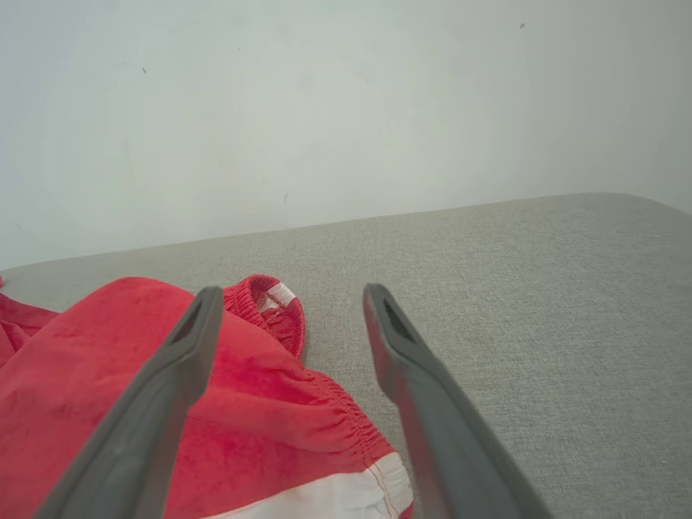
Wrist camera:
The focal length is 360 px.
> Given the surface at <161, 184> and the gathered waistband near <342, 411>, return the one closer to the camera. Tell me briefly.
That would be the gathered waistband near <342, 411>.
> From the camera, how far is the surface at <558, 484>? Give it in cm. Roughly is fine. Tell me briefly.
Roughly 17 centimeters.
> Which is farther from the spot the photo was taken from, the surface at <244, 299> or the surface at <555, 20>? Tell me briefly.
Probably the surface at <555, 20>.
> camera to the surface at <482, 243> distance pls
Give it in cm. Roughly is fine. Tell me briefly.
The camera is 37 centimeters from the surface at <482, 243>.
> Work out how far the surface at <484, 445> is from the gathered waistband near <342, 411>. Give it in cm. Roughly is fine. Tell me briefly.
It's about 11 centimeters.
> Out of the surface at <495, 60> and the surface at <484, 445>, which is closer in? Tell me briefly.
Looks like the surface at <484, 445>.
> Tell me the distance between the surface at <558, 484> and the surface at <555, 20>. Give it in cm. Roughly is fine. Tell me briefly.
approx 59 centimeters
